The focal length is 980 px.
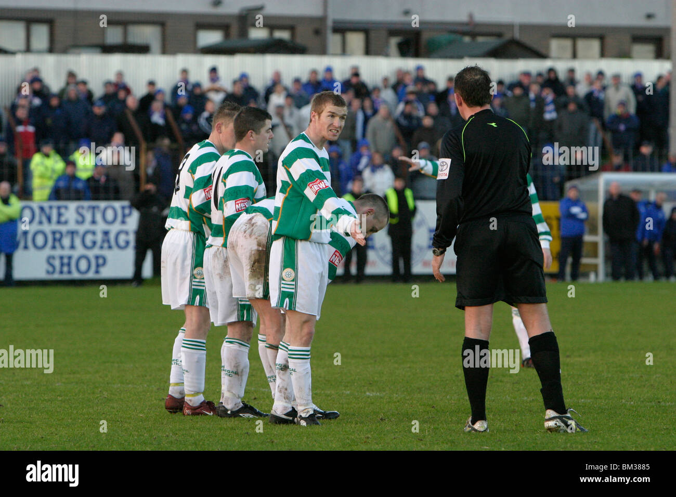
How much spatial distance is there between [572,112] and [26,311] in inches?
579

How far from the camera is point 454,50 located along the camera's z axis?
32.7 metres

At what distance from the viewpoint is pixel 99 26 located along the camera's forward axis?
34594mm

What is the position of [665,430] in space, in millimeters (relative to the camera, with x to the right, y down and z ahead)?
(2195, 1217, 6531)

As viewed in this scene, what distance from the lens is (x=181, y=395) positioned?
24.9ft

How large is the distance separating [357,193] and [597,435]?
15.8 m

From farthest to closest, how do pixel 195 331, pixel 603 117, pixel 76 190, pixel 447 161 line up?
pixel 603 117
pixel 76 190
pixel 195 331
pixel 447 161

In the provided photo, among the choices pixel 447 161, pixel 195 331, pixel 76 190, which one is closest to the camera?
pixel 447 161

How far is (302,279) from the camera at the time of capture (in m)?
6.71

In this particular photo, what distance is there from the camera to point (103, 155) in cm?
2211

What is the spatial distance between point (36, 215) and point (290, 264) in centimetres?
1577

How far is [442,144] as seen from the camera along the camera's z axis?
654 centimetres

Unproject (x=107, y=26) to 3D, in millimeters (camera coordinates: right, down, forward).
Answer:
(-8283, -7984, 35031)

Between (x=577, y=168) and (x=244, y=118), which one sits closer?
(x=244, y=118)

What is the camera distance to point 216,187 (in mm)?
7273

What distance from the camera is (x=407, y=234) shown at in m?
22.3

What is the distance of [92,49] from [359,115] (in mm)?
10574

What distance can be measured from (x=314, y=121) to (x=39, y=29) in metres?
30.4

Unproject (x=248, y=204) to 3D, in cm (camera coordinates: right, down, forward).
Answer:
(-65, -32, 712)

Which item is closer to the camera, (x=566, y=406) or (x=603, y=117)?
(x=566, y=406)

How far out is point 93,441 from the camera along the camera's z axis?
20.5 feet

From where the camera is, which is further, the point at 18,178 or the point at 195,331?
the point at 18,178

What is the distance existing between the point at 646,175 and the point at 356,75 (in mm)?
7847
